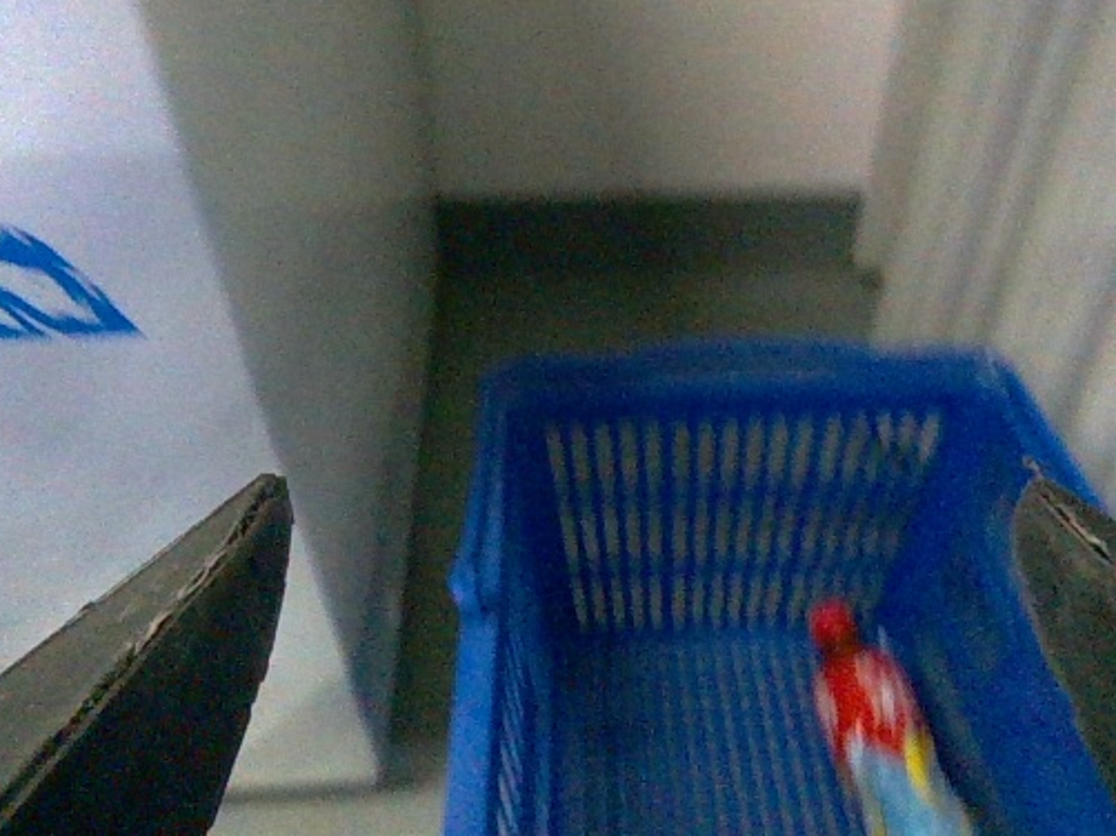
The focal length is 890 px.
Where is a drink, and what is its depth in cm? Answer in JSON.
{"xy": [865, 703], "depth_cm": 56.5}
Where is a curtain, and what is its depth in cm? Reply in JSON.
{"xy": [1105, 103], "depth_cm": 50.6}
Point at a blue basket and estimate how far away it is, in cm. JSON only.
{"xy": [492, 505], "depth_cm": 46.7}
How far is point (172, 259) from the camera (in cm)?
29.8
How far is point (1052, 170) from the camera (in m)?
0.559
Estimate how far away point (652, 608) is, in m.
0.637
